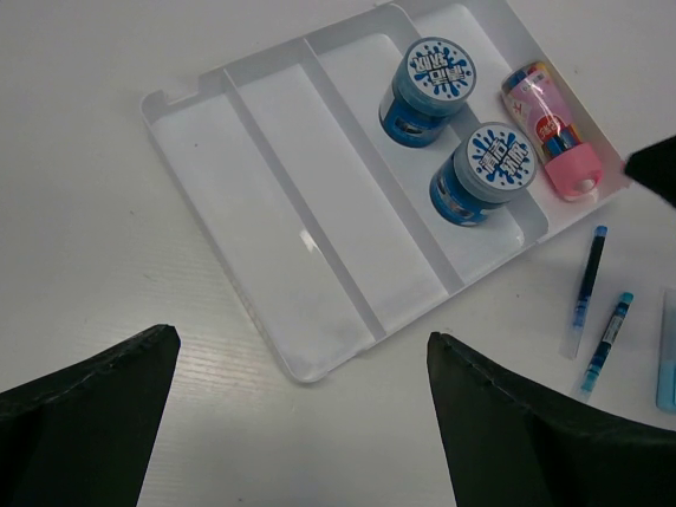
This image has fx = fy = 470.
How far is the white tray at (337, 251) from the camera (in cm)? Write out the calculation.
Actual span: about 27.0 cm
Edges: (311, 33), (466, 286)
Span in the image = sqrt((466 - 311)^2 + (286 - 33)^2) = 297 px
Distance = focal length * actual span / span in the image = 470 * 27.0 / 297 = 42.7 cm
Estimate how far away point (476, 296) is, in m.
0.416
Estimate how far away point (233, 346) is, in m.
0.366
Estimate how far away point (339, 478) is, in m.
0.357
